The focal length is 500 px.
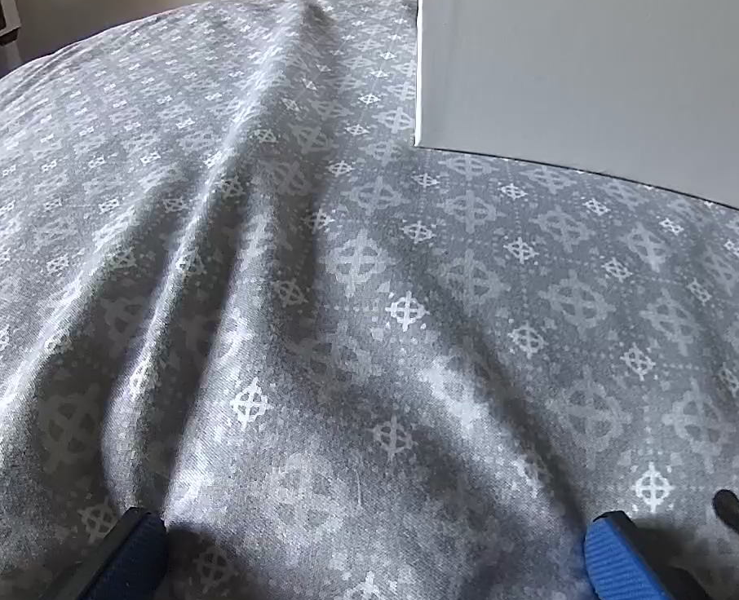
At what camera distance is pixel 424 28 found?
180 millimetres

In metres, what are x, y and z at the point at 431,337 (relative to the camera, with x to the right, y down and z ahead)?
(0.016, 0.010, 0.133)

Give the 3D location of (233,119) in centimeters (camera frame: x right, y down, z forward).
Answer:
(-6.9, -9.5, 24.2)

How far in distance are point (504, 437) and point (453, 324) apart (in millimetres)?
36

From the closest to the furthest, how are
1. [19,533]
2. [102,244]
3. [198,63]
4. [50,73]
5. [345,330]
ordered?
[19,533], [345,330], [102,244], [198,63], [50,73]

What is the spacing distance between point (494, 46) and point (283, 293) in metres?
0.131

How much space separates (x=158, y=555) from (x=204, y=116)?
226 mm

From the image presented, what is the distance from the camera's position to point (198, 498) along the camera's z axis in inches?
4.01

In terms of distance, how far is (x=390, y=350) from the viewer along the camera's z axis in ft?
0.430

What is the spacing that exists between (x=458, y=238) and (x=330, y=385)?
0.236 ft

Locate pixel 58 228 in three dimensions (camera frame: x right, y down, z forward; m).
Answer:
(-0.128, -0.034, 0.179)

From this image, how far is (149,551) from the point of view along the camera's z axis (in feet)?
0.286

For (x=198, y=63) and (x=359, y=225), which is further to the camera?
(x=198, y=63)

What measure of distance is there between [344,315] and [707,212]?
0.596 feet

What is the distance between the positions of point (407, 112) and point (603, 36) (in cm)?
10.8

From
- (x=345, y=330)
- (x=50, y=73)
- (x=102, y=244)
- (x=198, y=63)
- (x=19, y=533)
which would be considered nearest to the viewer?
(x=19, y=533)

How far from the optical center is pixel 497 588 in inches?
3.48

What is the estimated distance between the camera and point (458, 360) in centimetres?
12.8

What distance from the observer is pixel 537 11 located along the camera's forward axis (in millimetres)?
164

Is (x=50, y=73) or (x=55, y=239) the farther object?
(x=50, y=73)

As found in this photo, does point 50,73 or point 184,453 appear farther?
point 50,73

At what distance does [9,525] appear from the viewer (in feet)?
0.291

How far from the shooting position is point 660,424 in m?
0.116
